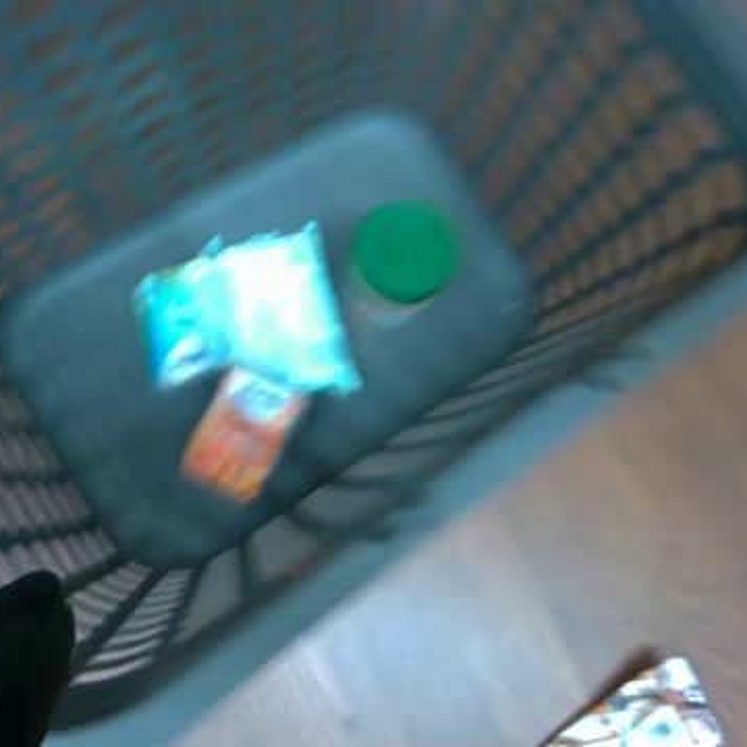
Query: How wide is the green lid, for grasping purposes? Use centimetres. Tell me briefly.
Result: 6.7 cm, roughly.
